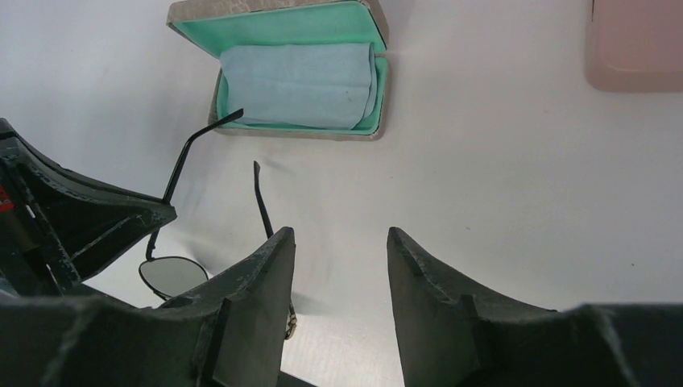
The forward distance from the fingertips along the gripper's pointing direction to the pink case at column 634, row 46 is 10.9 cm.
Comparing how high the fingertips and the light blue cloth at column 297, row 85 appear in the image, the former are lower.
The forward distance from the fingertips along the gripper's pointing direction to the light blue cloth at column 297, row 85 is 17.7 cm.
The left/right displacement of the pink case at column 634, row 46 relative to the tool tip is 17.0 cm to the right.
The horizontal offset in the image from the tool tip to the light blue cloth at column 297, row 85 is 3.7 cm to the left.
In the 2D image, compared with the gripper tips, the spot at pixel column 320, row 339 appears lower.
